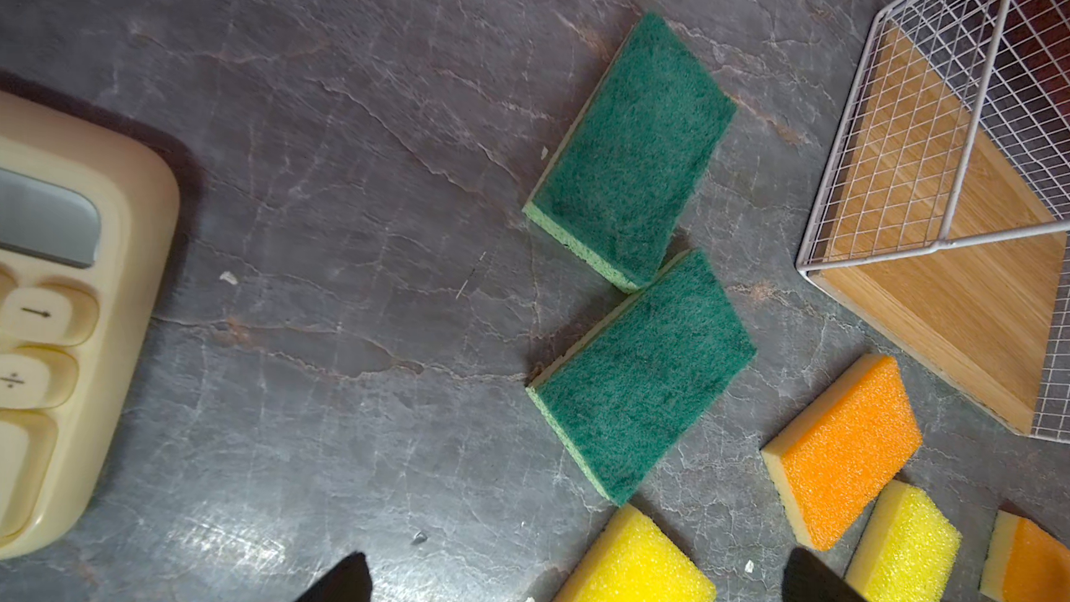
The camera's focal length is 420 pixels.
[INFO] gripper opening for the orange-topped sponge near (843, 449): 7.5 centimetres
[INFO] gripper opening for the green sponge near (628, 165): 7.1 centimetres
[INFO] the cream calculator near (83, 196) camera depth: 13.0 centimetres
